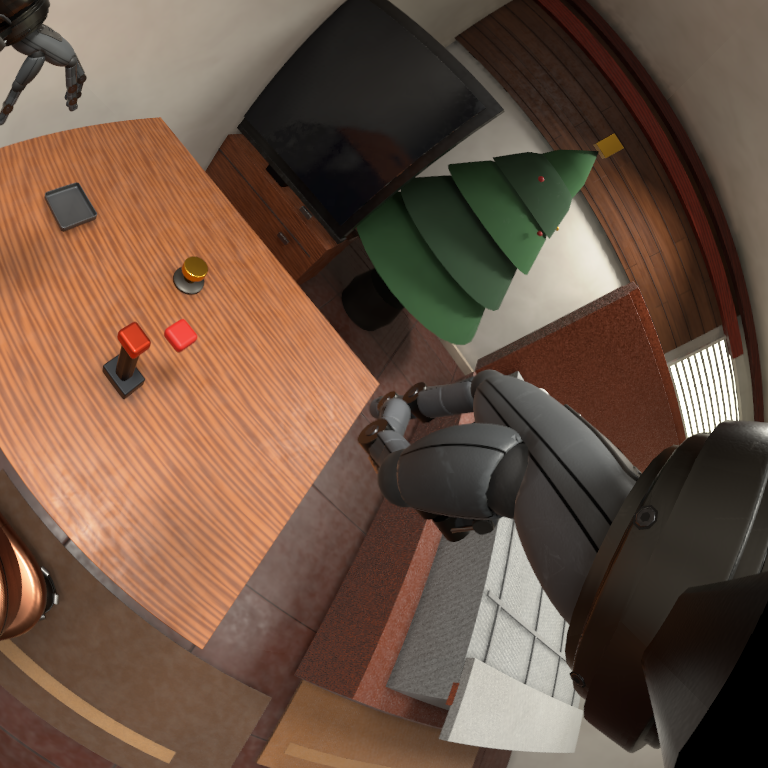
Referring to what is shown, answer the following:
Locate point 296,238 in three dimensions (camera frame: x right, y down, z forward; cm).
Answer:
(-48.5, -80.6, 179.3)

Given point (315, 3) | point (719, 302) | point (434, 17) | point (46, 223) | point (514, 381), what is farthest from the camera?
point (719, 302)

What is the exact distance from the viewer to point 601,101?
1663 mm

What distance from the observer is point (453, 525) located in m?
0.12

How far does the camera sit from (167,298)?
2.369ft

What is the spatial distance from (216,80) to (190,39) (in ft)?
1.13

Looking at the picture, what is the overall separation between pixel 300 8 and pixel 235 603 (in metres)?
2.60

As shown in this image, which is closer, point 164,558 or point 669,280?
point 164,558

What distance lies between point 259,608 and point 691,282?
3751 mm

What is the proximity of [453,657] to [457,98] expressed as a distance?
2.21 meters

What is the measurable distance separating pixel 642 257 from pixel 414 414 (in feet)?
10.23

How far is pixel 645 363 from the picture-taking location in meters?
2.00

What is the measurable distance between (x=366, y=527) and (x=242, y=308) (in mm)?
1423

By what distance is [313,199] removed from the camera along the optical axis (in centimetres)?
166.9

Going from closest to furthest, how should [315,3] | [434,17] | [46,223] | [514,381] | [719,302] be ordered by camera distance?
[514,381]
[46,223]
[315,3]
[434,17]
[719,302]

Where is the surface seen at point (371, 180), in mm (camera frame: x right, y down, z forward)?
(-60, -983, 1502)

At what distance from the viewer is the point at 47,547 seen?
71.6 centimetres

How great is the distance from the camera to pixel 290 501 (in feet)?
2.54

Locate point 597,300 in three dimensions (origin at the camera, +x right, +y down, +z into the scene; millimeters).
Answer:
(1471, -575, 2067)

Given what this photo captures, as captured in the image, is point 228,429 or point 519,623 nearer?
point 228,429

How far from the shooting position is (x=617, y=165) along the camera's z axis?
75.03 inches

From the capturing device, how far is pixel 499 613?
1.17 m

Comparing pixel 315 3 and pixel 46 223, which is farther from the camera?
pixel 315 3
